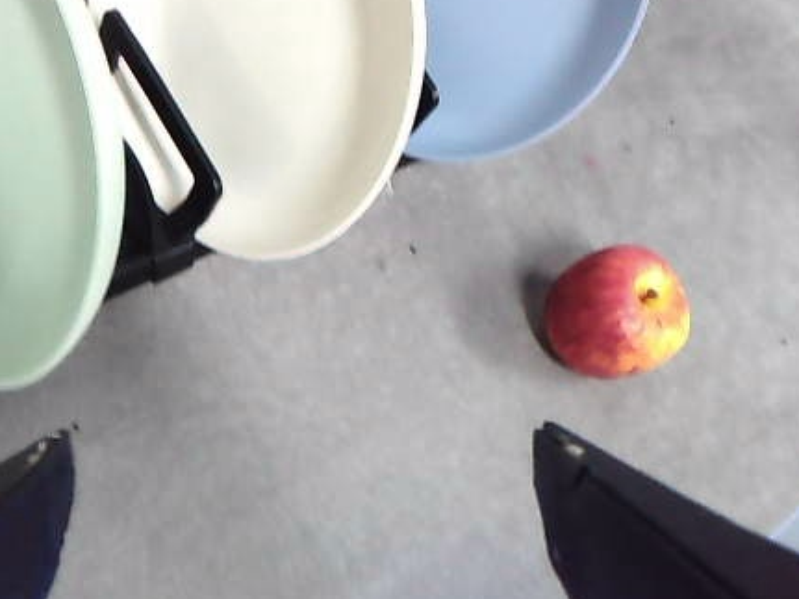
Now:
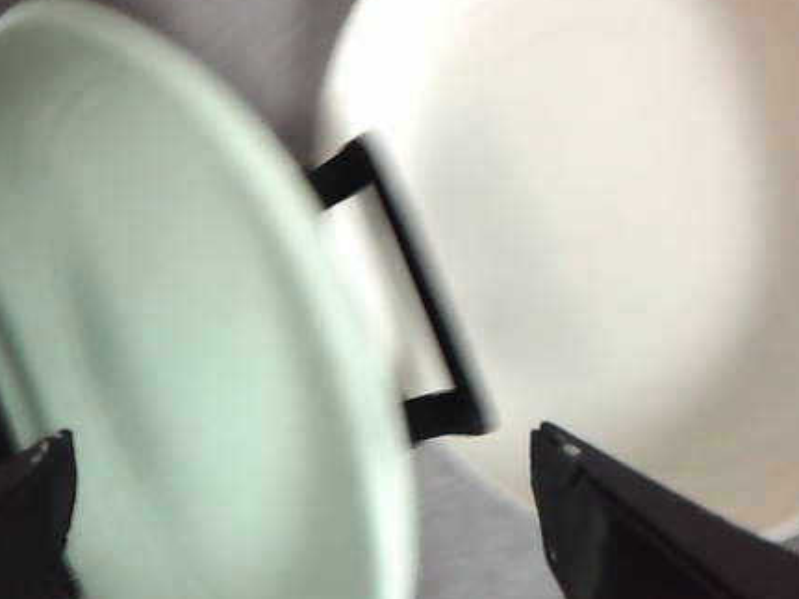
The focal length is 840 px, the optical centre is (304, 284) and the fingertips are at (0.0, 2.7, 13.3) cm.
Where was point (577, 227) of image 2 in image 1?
[260, 52]
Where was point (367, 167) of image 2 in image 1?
[117, 34]
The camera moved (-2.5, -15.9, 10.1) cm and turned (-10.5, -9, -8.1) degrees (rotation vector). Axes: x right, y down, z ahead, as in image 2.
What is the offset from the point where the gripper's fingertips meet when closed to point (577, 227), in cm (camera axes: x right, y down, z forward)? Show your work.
In image 1: (260, 52)
Lens distortion: small
With the camera's turn undone = (260, 52) rotated by (10.5, 9, 8.1) degrees = (441, -121)
Shift in y = -121 - 227 = -348 px
Pixels from centre = -121 - 284 = -405 px
Depth = (focal length * move down - pixels from centre * move ahead) / shift = (840 * (-15.9) - (-405) * 10.1) / (-348) = (-13356 - (-4090.5)) / (-348) = -9265.5 / (-348) = 26.6 cm
Right of the camera = (x - centre x) * depth / focal length = (577 - 304) * 26.6 / 840 = 8.6 cm
Down from the camera = (y - centre y) * depth / focal length = (227 - 284) * 26.6 / 840 = -1.8 cm
Offset = (right, down, depth) - fingertips = (8.6, -1.8, 26.6) - (0.0, 2.7, 13.3) = (8.6, -4.5, 13.3) cm
If I closed now, would that point be between the fingertips? no
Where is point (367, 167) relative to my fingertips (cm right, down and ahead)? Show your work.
In image 1: (117, 34)
Lens distortion: small
With the camera's turn undone = (117, 34) rotated by (10.5, 9, 8.1) degrees = (293, -155)
Shift in y = -155 - 167 = -322 px
Pixels from centre = -155 - 284 = -439 px
Depth = (focal length * move down - pixels from centre * move ahead) / shift = (840 * (-15.9) - (-439) * 10.1) / (-322) = (-13356 - (-4433.9)) / (-322) = -8922.1 / (-322) = 27.7 cm
Right of the camera = (x - centre x) * depth / focal length = (367 - 304) * 27.7 / 840 = 2.1 cm
Down from the camera = (y - centre y) * depth / focal length = (167 - 284) * 27.7 / 840 = -3.9 cm
Offset = (right, down, depth) - fingertips = (2.1, -3.9, 27.7) - (0.0, 2.7, 13.3) = (2.1, -6.6, 14.4) cm
If I closed now, would that point be between the fingertips? no
